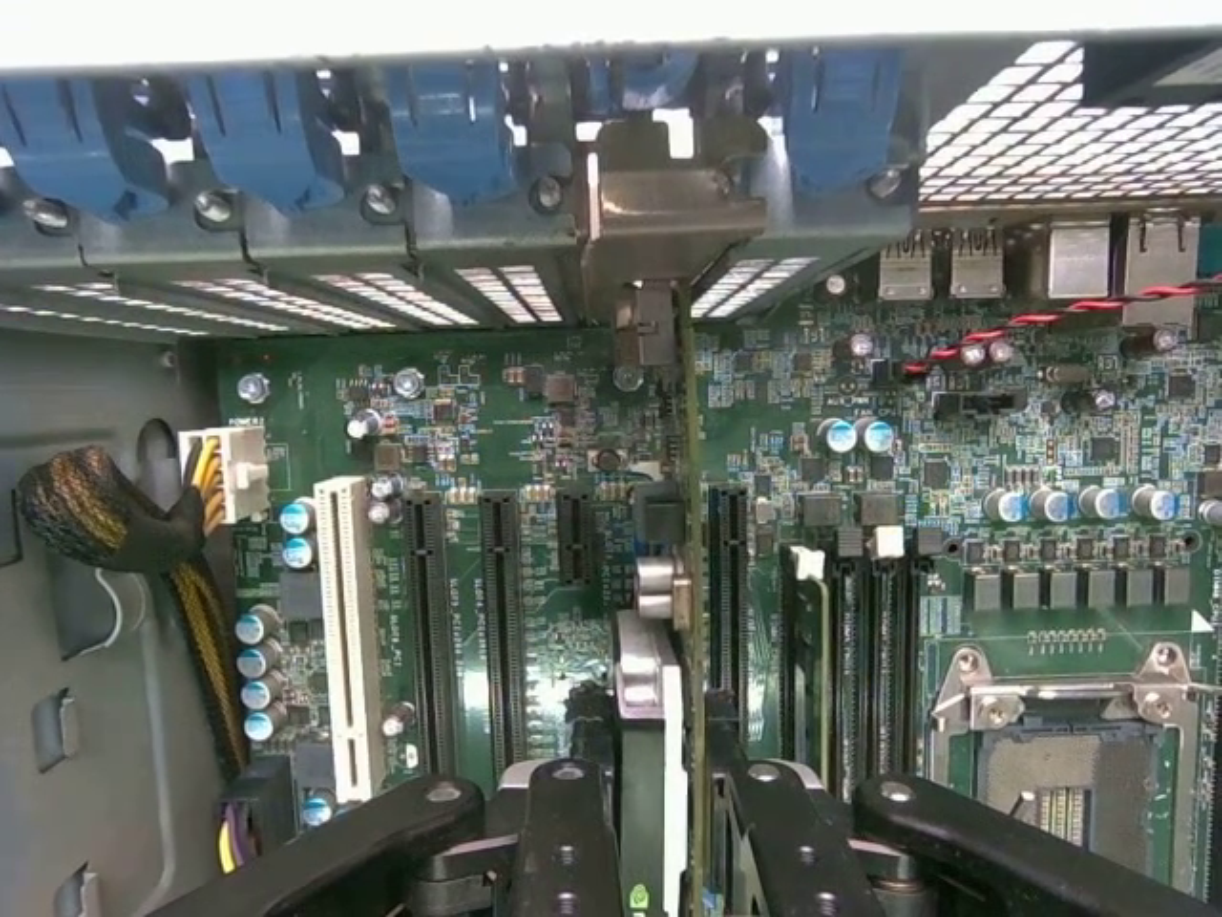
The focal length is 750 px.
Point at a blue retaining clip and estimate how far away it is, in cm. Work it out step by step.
Position in the image: (451, 127)
Edges: (396, 138), (506, 124)
Apparent span = √((506 − 396)² + (138 − 124)²) = 111 px
True span ≈ 1.2 cm
Depth = focal length × true span ÷ apparent span = 750 × 1.2 ÷ 111 = 8.1 cm
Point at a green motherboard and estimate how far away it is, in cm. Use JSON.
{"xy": [478, 438], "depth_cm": 20.3}
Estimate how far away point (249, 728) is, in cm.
20.3
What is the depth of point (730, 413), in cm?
20.3
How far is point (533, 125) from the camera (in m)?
0.09
